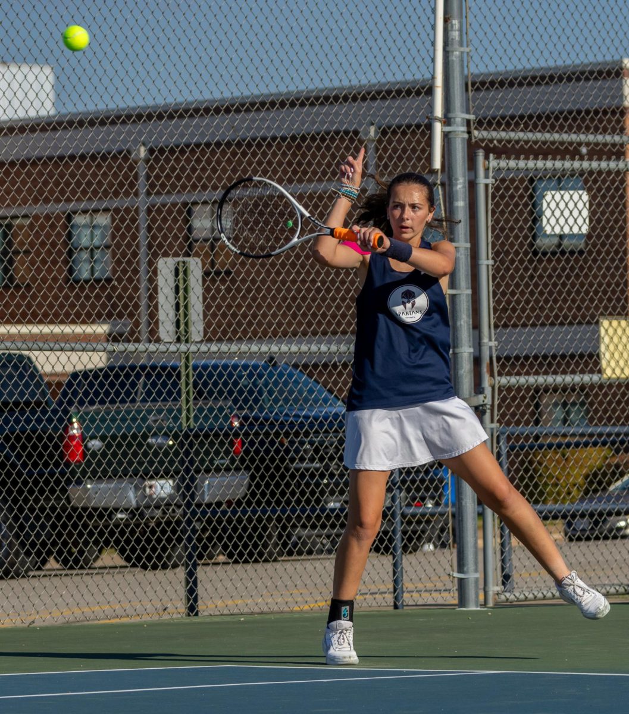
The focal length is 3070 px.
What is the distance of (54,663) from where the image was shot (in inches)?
490

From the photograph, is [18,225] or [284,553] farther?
[18,225]

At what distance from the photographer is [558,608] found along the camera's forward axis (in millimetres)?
16519

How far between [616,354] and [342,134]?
30148 mm

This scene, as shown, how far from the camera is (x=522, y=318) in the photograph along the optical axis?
5835cm

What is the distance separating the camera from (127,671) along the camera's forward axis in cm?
1176

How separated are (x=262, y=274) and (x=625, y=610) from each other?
135 ft

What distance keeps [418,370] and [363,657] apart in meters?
1.31

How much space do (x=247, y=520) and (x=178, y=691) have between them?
1239cm

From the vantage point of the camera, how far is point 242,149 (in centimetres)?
5159

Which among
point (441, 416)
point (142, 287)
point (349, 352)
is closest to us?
point (441, 416)

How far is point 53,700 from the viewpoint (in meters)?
10.1

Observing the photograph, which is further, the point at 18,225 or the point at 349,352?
the point at 18,225

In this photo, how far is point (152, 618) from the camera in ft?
56.0

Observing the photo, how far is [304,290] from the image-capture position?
2176 inches

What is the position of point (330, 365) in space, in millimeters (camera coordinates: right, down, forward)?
(219, 118, 41848)

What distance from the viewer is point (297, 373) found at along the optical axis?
2441 centimetres

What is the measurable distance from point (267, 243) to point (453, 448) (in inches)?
88.5

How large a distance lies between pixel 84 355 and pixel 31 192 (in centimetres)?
1739

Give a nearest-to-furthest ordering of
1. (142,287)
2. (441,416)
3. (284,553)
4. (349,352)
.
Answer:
1. (441,416)
2. (349,352)
3. (284,553)
4. (142,287)

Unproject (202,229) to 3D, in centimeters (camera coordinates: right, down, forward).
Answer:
(-161, -182, 4399)

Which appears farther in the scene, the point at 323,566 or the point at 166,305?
the point at 323,566

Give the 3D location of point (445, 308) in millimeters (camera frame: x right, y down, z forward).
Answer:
(523, -194, 12246)
